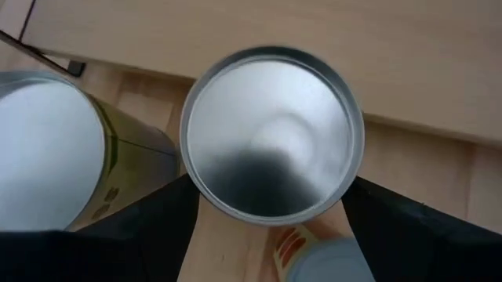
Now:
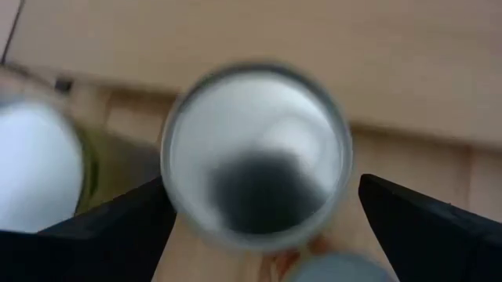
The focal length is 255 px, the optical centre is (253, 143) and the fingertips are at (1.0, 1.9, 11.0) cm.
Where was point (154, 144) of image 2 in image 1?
[164, 129]
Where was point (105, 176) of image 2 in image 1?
[122, 153]
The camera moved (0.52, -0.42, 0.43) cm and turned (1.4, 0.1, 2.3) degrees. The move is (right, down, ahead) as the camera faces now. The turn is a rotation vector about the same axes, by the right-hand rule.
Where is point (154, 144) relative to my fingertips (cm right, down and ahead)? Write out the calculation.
Same point in image 1: (164, 129)
Lens distortion: small
Without the rotation = (164, 129) rotated by (-1.4, -0.1, -2.3) degrees = (163, 139)
Shift in x = 163 - 154 = 9 px, too small to triangulate
Depth: about 18.2 cm
Right of the camera = (x - centre x) * depth / focal length = (154 - 253) * 18.2 / 255 = -7.1 cm
Down from the camera = (y - centre y) * depth / focal length = (144 - 143) * 18.2 / 255 = 0.1 cm
From the fingertips = (right, down, depth) - fingertips = (-7.1, 0.1, 18.2) - (1.0, 1.9, 11.0) = (-8.1, -1.8, 7.2) cm
Between the fingers? no
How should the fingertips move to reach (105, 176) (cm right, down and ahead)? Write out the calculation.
Same point in image 1: (122, 153)
Lens distortion: small
Without the rotation = (122, 153) rotated by (-1.4, -0.1, -2.3) degrees = (122, 165)
Shift in x = 122 - 105 = 17 px
Pixels from centre = 122 - 253 = -131 px
Depth = (focal length * move right - pixels from centre * move ahead) / shift = (255 * 0.52 - (-131) * 0.43) / 17 = (132.6 - (-56.33)) / 17 = 188.93 / 17 = 11.1 cm
Right of the camera = (x - centre x) * depth / focal length = (105 - 253) * 11.1 / 255 = -6.4 cm
Down from the camera = (y - centre y) * depth / focal length = (176 - 143) * 11.1 / 255 = 1.4 cm
From the fingertips = (right, down, depth) - fingertips = (-6.4, 1.4, 11.1) - (1.0, 1.9, 11.0) = (-7.4, -0.5, 0.1) cm
Between the fingers? no
